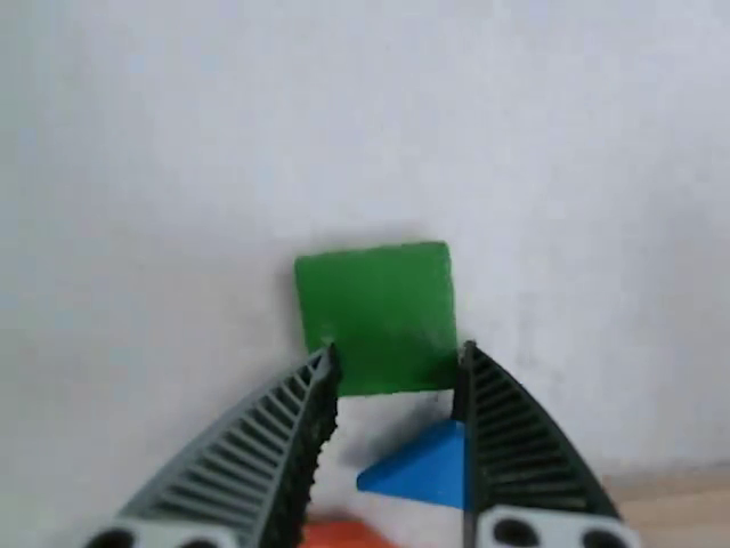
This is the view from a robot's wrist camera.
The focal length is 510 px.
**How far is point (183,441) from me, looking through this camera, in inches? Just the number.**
5.0

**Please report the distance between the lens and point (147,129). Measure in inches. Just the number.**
4.5

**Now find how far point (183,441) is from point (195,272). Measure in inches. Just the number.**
1.7

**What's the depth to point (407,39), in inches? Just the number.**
4.5

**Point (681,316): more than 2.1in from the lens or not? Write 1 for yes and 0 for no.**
1

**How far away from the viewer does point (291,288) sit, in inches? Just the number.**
4.8

